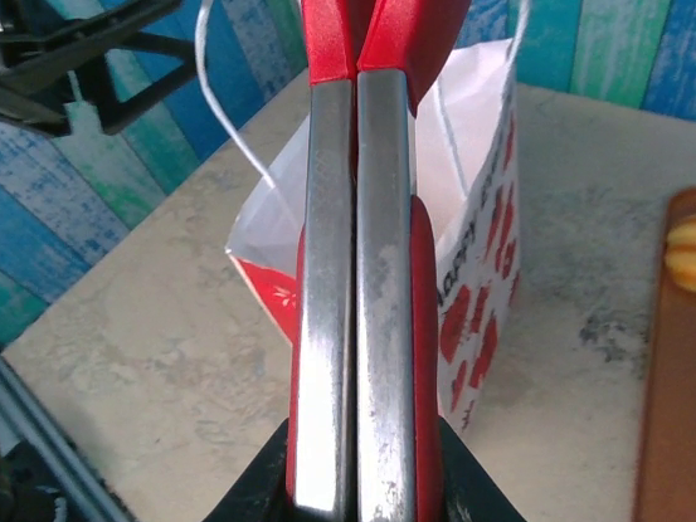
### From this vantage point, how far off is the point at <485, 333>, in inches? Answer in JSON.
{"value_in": 15.9}

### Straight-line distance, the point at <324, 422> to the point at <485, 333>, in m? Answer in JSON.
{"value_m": 0.358}

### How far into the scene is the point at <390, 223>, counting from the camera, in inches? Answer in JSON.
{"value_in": 2.8}

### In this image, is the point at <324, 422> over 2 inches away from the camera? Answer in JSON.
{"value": true}

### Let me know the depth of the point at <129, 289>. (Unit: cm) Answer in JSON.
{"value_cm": 64.7}

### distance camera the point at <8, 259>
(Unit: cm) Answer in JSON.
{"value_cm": 66.5}

